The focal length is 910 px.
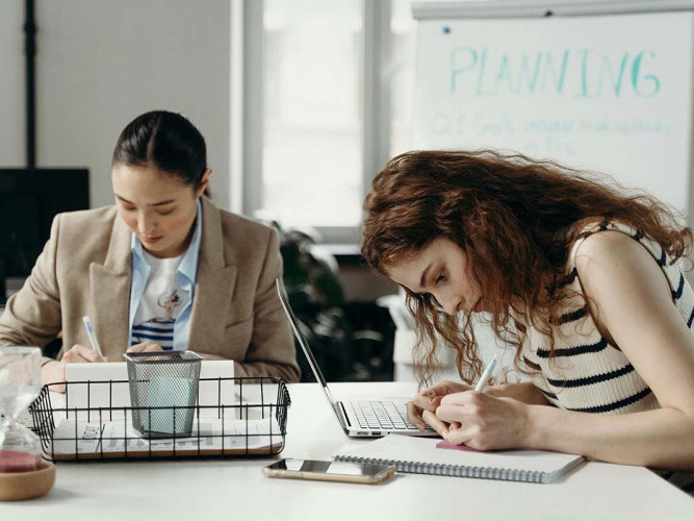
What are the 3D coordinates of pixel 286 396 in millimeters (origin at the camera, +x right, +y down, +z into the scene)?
(-84, 190, 1277)

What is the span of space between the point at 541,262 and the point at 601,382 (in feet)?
0.63

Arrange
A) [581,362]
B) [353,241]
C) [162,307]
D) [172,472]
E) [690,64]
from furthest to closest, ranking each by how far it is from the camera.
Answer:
[353,241] > [690,64] > [162,307] > [581,362] > [172,472]

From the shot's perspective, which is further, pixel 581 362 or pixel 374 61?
pixel 374 61

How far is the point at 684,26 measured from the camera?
2958 millimetres

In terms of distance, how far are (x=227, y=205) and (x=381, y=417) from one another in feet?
7.80

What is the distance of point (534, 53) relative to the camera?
3.03 m

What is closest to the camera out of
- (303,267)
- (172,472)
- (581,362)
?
(172,472)

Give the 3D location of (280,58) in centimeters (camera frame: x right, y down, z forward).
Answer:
(-30, -90, 410)

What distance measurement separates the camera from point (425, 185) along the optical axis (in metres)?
1.36

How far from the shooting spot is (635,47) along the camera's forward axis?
2969mm

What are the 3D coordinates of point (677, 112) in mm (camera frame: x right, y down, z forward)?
(1076, -482, 2966)

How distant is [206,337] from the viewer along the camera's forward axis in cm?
203

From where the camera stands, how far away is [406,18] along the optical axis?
13.3 ft

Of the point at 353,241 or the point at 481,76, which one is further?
the point at 353,241

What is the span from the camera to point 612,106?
2993 millimetres

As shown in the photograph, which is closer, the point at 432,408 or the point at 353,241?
the point at 432,408

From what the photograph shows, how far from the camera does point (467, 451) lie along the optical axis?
1.19 m

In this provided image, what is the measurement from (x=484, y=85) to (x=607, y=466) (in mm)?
2076

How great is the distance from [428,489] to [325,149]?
3.19 m

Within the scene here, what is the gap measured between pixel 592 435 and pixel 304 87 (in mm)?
3157

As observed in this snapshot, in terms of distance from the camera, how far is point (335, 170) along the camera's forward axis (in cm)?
414

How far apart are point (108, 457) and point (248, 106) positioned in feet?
10.1
